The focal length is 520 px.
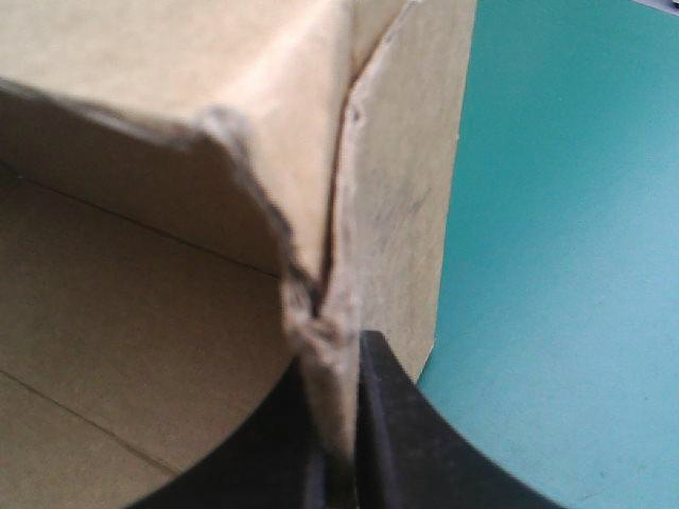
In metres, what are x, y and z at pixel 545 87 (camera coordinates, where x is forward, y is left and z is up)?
(0.359, -0.141, 0.097)

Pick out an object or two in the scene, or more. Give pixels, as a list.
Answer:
- side wall (393, 212)

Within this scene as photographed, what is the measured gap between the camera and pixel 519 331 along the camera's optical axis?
0.848 ft

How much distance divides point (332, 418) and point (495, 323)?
18.9 centimetres

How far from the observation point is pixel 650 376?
0.783 feet

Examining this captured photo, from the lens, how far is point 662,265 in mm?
271

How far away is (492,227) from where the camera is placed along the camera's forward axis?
29.7cm

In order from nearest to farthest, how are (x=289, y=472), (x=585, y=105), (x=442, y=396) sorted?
(x=289, y=472) → (x=442, y=396) → (x=585, y=105)

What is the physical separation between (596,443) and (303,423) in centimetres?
19.6

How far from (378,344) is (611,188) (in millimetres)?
250

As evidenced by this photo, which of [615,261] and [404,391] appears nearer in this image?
[404,391]

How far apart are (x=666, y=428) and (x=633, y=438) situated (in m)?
0.015

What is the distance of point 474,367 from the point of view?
0.821ft

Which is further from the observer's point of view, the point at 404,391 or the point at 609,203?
the point at 609,203

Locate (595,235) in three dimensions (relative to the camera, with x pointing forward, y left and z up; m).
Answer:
(0.286, -0.139, -0.003)

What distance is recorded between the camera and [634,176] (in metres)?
0.307

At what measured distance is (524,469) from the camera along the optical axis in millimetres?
223

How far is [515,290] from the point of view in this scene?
272 millimetres
